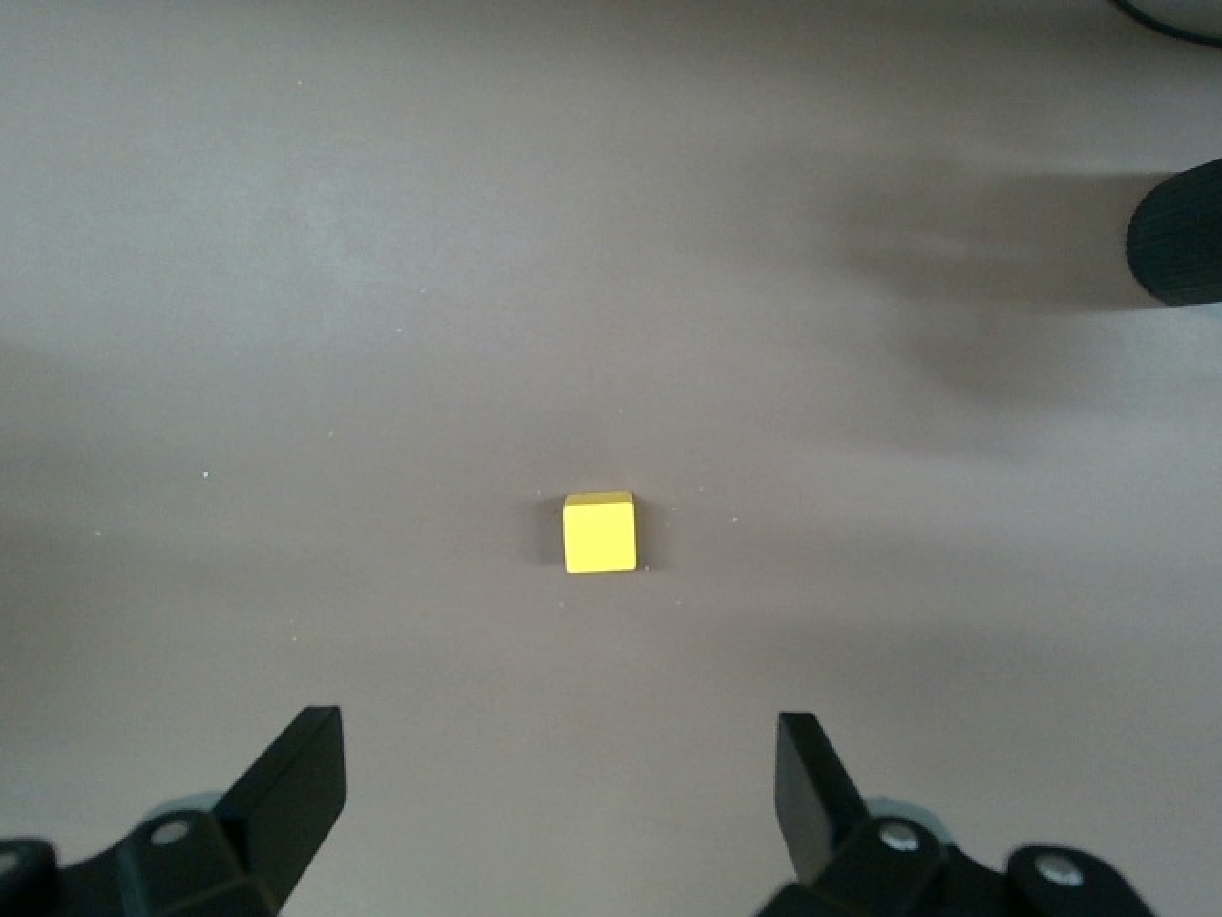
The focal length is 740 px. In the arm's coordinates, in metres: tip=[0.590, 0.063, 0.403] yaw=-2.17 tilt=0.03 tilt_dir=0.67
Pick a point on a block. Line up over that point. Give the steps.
Block: pixel (598, 532)
Spot straight below the gripper: (612, 482)
Offset right in the picture ≈ -0.010 m
Offset up in the picture ≈ -0.028 m
Picture right, in the arm's axes = (cos(yaw), sin(yaw)) = (cos(-2.17), sin(-2.17)) = (-0.564, -0.826)
Picture up, in the arm's axes = (-sin(yaw), cos(yaw)) = (0.826, -0.564)
Move = offset right × picture right + offset up × picture up = -0.010 × (-0.564, -0.826) + (-0.028) × (0.826, -0.564) = (-0.017, 0.024) m
Goal = tip + move = (0.590, 0.063) + (-0.017, 0.024) = (0.573, 0.087) m
Distance to move = √((-0.017)² + 0.024²) = 0.029 m
Already lined up (within 0.02 m)? 0.029 ≥ 0.02, so no
